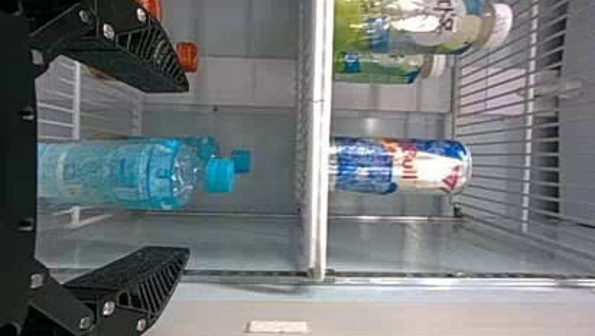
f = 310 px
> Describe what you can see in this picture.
A black gripper is in front of white wire-sided shelves, seen sideways, holding blue-capped bottles, orange-capped bottles, green-labelled bottles and a blue and silver can.
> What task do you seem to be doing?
Picking a drink from a shelf
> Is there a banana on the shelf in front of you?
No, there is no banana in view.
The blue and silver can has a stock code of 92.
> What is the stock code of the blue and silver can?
The can's stock code is 92.
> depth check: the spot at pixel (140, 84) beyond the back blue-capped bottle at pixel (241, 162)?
no
